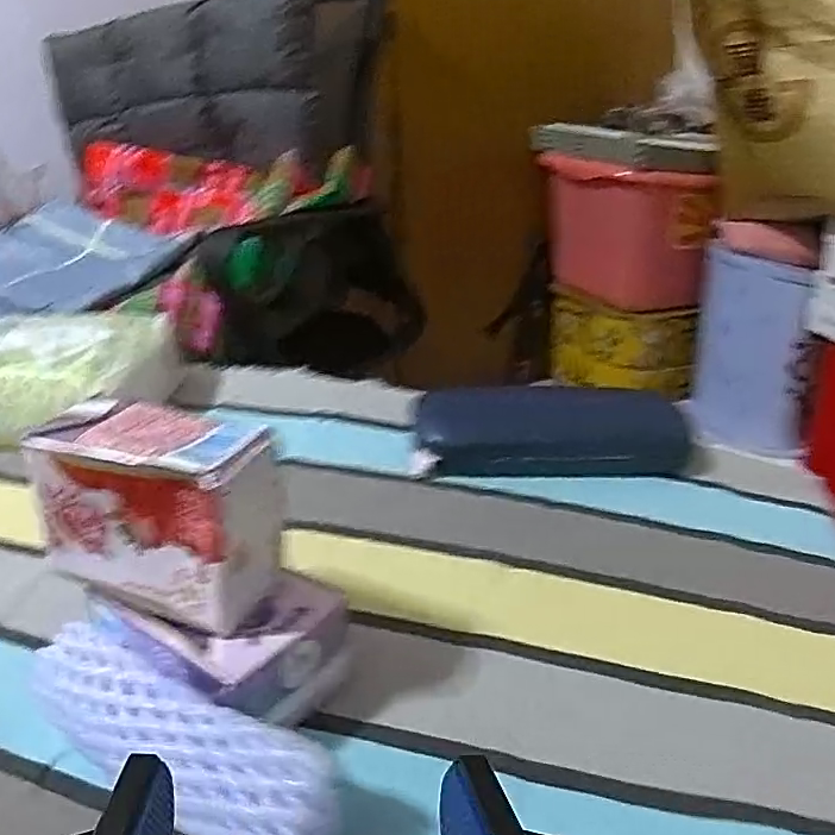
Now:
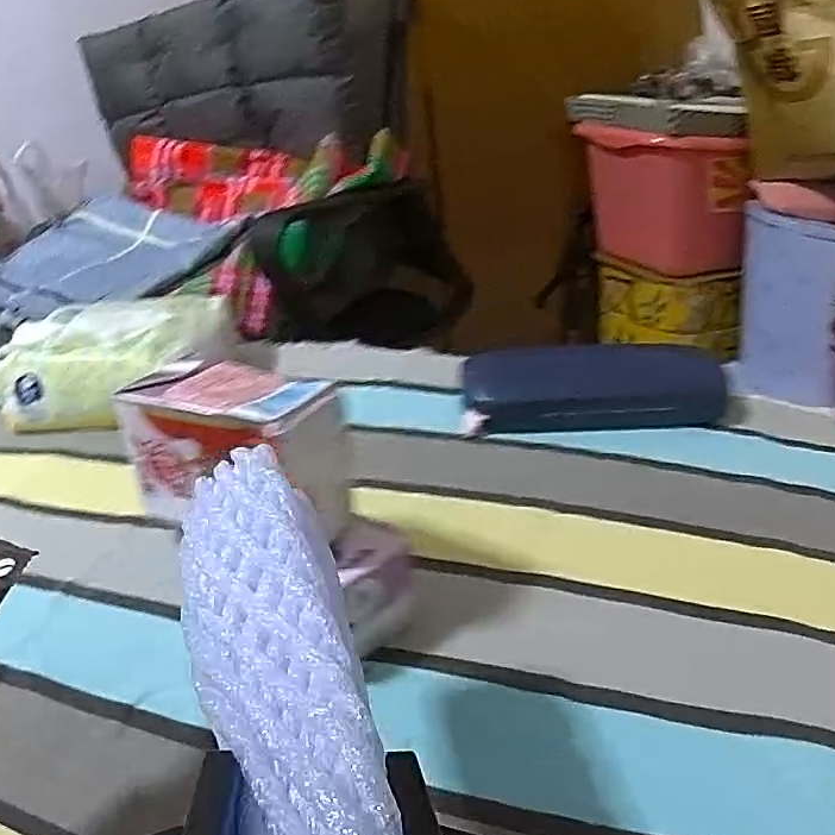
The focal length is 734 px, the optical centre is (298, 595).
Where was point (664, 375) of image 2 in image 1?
[624, 420]
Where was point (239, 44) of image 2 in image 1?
[205, 53]
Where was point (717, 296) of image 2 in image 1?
[674, 333]
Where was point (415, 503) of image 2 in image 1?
[357, 552]
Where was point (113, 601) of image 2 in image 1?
[32, 644]
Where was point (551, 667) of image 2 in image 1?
[497, 741]
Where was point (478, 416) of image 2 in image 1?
[429, 457]
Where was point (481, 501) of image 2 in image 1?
[427, 550]
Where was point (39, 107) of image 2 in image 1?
[1, 106]
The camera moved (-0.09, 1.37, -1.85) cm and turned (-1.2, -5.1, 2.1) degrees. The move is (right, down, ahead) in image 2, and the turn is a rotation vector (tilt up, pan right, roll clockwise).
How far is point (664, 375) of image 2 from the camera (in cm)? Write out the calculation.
Same point in image 1: (624, 420)
Lens distortion: too large to triangulate
Estimated depth ≈ 33.2 cm
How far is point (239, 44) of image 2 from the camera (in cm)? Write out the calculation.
Same point in image 1: (205, 53)
Lens distortion: too large to triangulate
Estimated depth ≈ 67.3 cm
